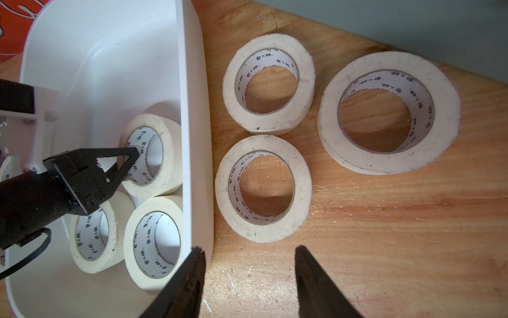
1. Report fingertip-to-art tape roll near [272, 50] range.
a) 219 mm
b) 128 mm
a) 219 mm
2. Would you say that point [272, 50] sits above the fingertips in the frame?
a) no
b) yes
b) yes
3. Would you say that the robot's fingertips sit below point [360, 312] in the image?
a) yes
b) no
b) no
